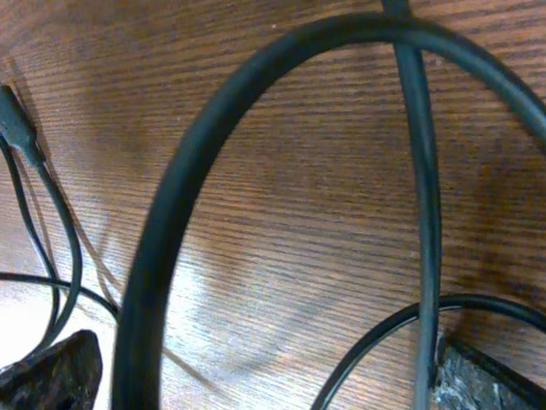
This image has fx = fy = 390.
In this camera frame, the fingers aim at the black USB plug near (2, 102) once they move up.
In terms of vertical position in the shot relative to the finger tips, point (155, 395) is further down.
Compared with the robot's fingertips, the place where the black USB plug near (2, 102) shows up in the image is higher.
